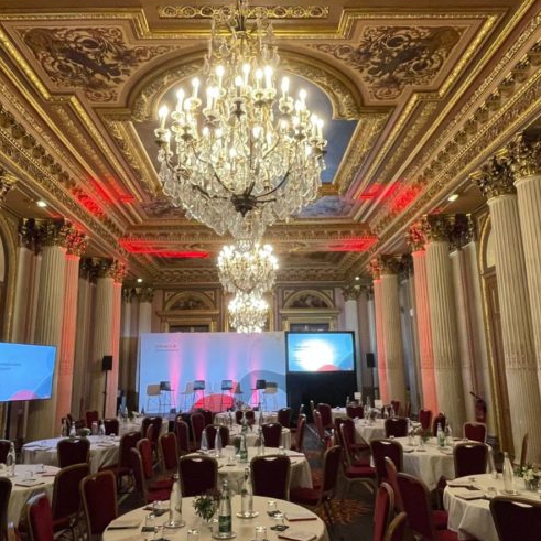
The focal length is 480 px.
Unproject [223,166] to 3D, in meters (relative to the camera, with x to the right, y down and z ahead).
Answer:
(-0.42, -0.91, 4.23)

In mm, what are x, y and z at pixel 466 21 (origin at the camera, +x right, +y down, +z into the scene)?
(1992, -2533, 4938)

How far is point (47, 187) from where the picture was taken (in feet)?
25.4

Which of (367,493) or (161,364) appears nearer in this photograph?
(367,493)

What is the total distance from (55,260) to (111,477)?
575cm

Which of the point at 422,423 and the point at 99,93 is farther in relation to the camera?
the point at 422,423

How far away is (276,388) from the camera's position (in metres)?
14.5

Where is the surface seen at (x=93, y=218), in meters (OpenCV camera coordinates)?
(-3.65, -1.07, 9.86)

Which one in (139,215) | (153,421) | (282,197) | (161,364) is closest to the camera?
(282,197)

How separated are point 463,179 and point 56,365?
7536 millimetres

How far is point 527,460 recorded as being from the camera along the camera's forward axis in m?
6.16

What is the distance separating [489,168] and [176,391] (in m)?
11.3

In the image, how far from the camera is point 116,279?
12.0 meters

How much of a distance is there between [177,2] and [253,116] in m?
1.56

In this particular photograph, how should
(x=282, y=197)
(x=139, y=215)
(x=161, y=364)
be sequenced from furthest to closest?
(x=161, y=364) > (x=139, y=215) > (x=282, y=197)

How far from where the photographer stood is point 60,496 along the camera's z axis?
4.17 metres

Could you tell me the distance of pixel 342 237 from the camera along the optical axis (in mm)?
12101

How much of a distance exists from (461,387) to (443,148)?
14.1ft

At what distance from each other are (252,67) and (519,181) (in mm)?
3818

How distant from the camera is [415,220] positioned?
9578 millimetres

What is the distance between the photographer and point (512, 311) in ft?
21.2

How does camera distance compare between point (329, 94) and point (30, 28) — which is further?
point (329, 94)

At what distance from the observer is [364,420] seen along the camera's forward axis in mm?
9319
